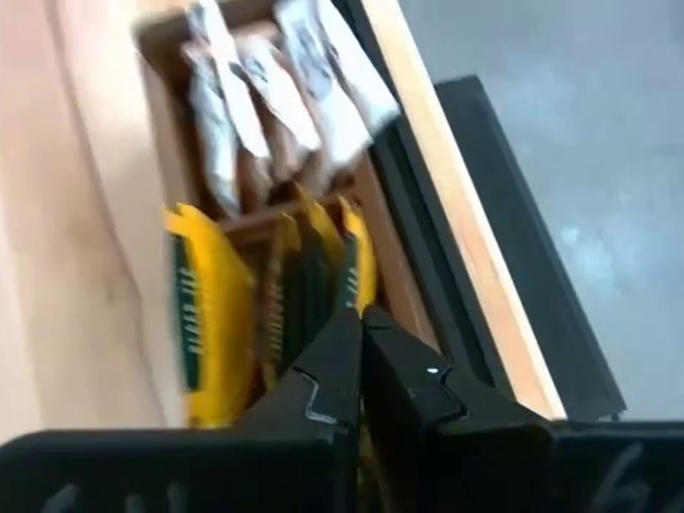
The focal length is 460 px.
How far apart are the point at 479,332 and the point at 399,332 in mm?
110

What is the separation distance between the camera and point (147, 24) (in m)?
0.171

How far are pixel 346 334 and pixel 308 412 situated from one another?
0.094ft

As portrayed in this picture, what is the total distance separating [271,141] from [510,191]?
18.68 inches

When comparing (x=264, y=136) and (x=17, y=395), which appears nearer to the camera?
(x=264, y=136)

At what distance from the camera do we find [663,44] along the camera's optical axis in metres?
1.139

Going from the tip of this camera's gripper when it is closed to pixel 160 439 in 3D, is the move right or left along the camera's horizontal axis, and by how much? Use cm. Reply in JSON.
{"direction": "left", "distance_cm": 2.0}

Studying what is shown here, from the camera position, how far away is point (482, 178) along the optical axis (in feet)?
1.862

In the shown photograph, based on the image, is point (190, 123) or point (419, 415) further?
point (190, 123)

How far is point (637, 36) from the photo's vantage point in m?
1.143

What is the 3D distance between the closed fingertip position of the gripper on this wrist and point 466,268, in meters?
0.111

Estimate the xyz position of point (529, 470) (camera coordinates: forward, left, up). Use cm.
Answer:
(3.8, -1.5, -1.7)

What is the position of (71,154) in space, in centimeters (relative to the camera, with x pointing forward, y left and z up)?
(22.9, 13.8, 5.2)

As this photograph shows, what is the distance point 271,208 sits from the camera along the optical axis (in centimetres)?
15.4

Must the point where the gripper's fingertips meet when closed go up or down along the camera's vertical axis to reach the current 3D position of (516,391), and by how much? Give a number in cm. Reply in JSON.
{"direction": "down", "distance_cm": 3.9}

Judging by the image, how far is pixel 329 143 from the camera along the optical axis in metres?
0.149

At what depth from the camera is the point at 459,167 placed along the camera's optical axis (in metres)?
0.221

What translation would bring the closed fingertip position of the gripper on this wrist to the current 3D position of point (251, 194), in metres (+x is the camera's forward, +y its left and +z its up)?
(0.046, 0.037, 0.039)

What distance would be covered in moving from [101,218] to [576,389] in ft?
1.652

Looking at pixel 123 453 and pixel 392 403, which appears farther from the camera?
pixel 392 403

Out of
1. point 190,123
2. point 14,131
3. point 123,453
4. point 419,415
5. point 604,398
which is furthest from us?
point 604,398

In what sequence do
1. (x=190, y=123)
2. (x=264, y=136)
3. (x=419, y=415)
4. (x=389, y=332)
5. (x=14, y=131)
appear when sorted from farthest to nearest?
1. (x=14, y=131)
2. (x=190, y=123)
3. (x=264, y=136)
4. (x=389, y=332)
5. (x=419, y=415)

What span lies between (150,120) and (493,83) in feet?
3.575

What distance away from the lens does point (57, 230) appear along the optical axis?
222 millimetres

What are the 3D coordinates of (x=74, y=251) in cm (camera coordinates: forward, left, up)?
(22.0, 13.1, 0.2)

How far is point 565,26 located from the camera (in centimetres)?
114.9

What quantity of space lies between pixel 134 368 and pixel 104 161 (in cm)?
10.4
